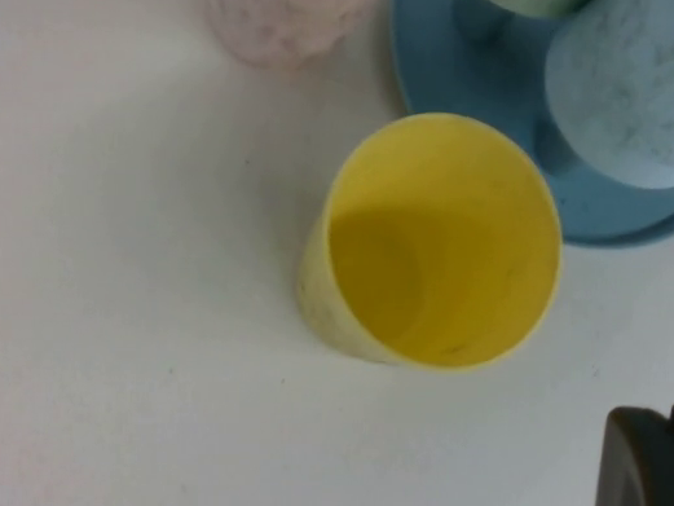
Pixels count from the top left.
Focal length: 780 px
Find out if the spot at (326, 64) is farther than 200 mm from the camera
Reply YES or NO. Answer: YES
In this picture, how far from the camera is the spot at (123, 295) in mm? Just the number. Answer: 302
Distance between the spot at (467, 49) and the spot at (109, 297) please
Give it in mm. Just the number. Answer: 195
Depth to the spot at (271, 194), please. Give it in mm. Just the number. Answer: 325
